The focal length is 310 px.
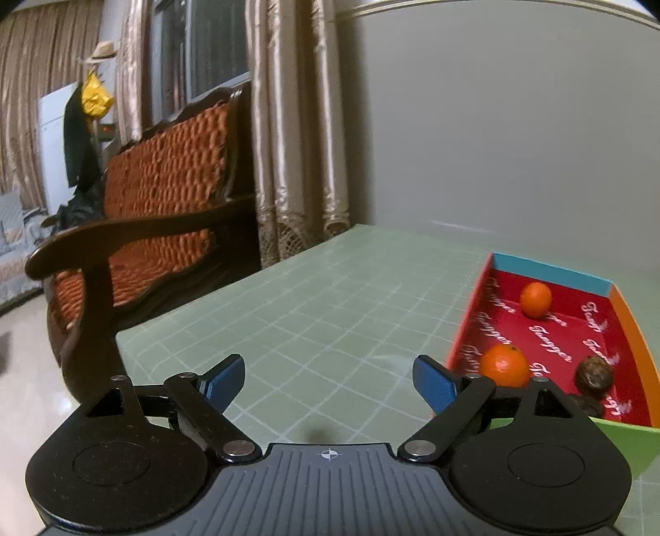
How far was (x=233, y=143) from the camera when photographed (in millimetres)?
722

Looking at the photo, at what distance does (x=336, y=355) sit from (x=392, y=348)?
5.1 cm

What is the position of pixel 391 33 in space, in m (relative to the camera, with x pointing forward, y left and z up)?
(0.509, -0.137, 0.560)

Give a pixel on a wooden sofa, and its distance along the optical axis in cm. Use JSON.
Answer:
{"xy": [164, 198], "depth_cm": 94.9}

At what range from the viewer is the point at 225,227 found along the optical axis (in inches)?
29.42

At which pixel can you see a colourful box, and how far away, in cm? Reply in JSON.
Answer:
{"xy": [552, 269], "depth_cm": 28.9}

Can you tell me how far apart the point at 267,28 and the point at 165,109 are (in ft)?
4.461

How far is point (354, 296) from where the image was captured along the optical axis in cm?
36.9

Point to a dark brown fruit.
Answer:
[593, 376]

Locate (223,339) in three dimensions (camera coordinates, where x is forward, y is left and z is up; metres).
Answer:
(0.293, 0.106, -0.054)

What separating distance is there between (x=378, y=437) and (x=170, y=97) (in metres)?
2.035

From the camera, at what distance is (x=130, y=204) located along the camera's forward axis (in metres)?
1.185

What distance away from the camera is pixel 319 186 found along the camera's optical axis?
2.256ft

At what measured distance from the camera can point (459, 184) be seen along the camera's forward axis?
22.30 inches

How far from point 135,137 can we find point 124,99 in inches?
13.33

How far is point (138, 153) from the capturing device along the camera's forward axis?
1.162 m

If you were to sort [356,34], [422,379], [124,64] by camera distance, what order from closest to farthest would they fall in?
1. [422,379]
2. [356,34]
3. [124,64]

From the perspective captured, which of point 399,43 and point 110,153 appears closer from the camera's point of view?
point 399,43

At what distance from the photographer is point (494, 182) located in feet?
1.702

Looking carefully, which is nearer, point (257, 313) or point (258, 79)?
point (257, 313)
